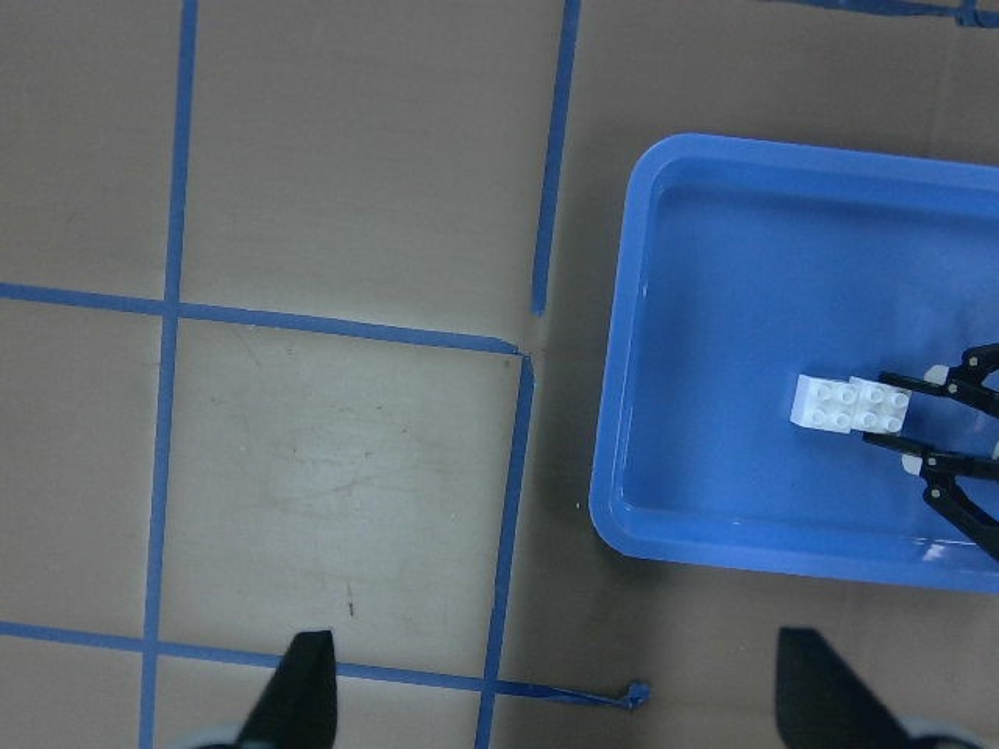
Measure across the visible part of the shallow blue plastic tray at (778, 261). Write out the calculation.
Actual size ≈ 26.5 cm
Opposite edges: (791, 572), (835, 150)
Apparent size = √((835 − 791)² + (572 − 150)²) = 424 px
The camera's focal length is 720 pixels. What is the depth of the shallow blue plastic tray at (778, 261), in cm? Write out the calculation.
Depth = focal length × actual size ÷ apparent size = 720 × 26.5 ÷ 424 = 45.0 cm
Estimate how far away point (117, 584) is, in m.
0.507
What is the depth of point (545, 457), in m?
0.491
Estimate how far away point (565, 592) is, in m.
0.502
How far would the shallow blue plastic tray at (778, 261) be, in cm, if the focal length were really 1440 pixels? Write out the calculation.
Depth = focal length × actual size ÷ apparent size = 1440 × 26.5 ÷ 424 = 90.0 cm
